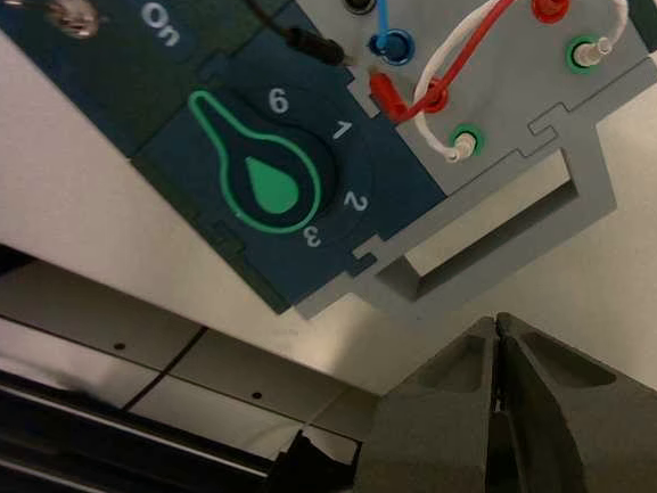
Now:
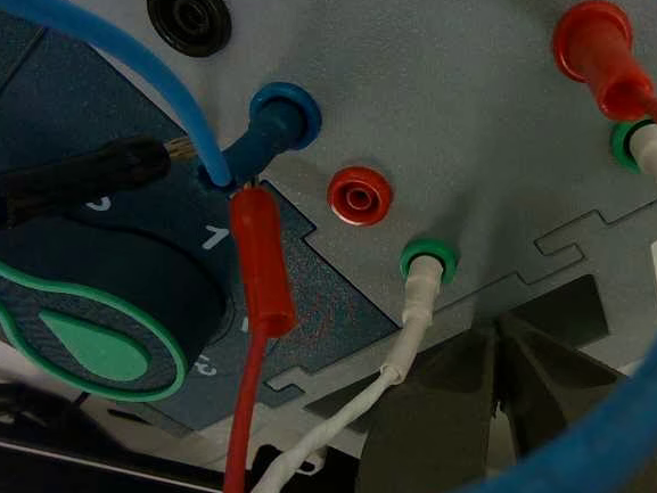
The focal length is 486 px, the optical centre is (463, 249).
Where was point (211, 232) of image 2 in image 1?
[340, 126]
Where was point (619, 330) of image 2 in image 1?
[585, 193]
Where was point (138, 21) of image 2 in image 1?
out of view
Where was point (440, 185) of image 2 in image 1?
[474, 88]
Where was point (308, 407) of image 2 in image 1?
[378, 274]
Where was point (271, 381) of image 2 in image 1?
[355, 251]
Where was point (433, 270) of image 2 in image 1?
[470, 140]
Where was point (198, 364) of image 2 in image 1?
[309, 237]
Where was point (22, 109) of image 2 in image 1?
[258, 50]
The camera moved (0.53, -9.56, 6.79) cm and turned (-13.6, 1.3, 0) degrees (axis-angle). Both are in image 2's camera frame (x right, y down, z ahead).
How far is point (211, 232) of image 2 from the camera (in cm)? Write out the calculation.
In image 1: (340, 126)
Lens distortion: small
Without the rotation = (340, 126) rotated by (13.6, -1.3, 0) degrees = (316, -9)
Parallax in y = -9 - 232 = -241 px
Pixels from centre = -9 - 249 = -258 px
Depth = (focal length * move down - pixels from centre * move ahead) / parallax = (486 * (-9.56) - (-258) * 6.79) / (-241) = (-4646.16 - (-1751.82)) / (-241) = -2894.34 / (-241) = 12.0 cm
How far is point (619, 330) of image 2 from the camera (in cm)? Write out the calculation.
In image 1: (585, 193)
Lens distortion: small
Without the rotation = (585, 193) rotated by (13.6, -1.3, 0) degrees = (580, 71)
Parallax in y = 71 - 330 = -259 px
Pixels from centre = 71 - 249 = -178 px
Depth = (focal length * move down - pixels from centre * move ahead) / parallax = (486 * (-9.56) - (-178) * 6.79) / (-259) = (-4646.16 - (-1208.62)) / (-259) = -3437.54 / (-259) = 13.3 cm
